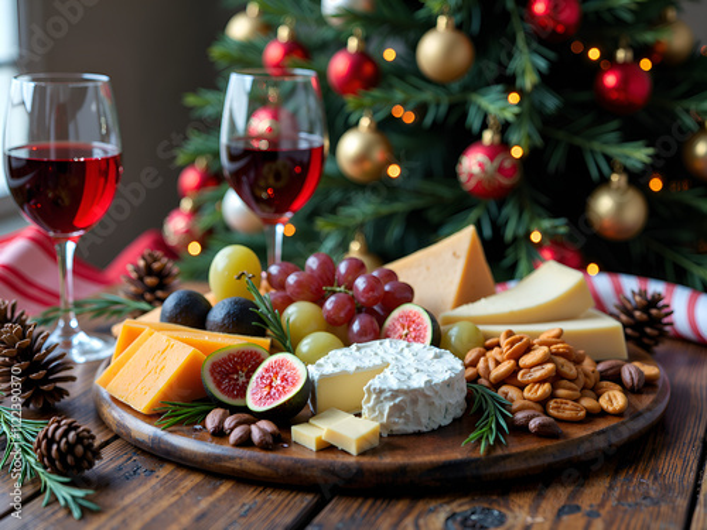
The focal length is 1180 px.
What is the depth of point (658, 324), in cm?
98.0
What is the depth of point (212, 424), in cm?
78.5
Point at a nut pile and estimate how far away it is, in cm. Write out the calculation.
Pixel: (553, 379)
Edges: (465, 368), (656, 380)
Size in the image = √((656 - 465)² + (380 - 368)²) = 191 px
Physical size ≈ 13.6 cm
Depth = focal length × physical size / size in the image = 1180 × 13.6 / 191 = 84.0 cm
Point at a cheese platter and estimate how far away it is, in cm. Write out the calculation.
Pixel: (378, 371)
Edges: (98, 375), (662, 371)
Size in the image = √((662 - 98)² + (375 - 371)²) = 564 px
Physical size ≈ 39.6 cm
Depth = focal length × physical size / size in the image = 1180 × 39.6 / 564 = 82.9 cm
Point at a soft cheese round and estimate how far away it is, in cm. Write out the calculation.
Pixel: (402, 383)
Edges: (320, 359), (465, 402)
Size in the image = √((465 - 320)² + (402 - 359)²) = 151 px
Physical size ≈ 10.2 cm
Depth = focal length × physical size / size in the image = 1180 × 10.2 / 151 = 79.7 cm
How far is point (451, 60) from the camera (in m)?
1.281
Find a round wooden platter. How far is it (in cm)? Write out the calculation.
Pixel: (395, 448)
Edges: (115, 431), (662, 414)
Size in the image = √((662 - 115)² + (431 - 414)²) = 547 px
Physical size ≈ 35.3 cm
Depth = focal length × physical size / size in the image = 1180 × 35.3 / 547 = 76.1 cm
